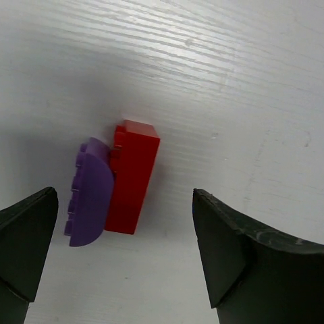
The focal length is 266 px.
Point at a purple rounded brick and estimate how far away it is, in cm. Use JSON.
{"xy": [89, 194], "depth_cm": 15.2}
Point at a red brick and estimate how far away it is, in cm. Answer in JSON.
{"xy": [132, 176], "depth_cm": 15.0}
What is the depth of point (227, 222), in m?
0.094
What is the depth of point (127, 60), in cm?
15.6
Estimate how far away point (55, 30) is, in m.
0.148
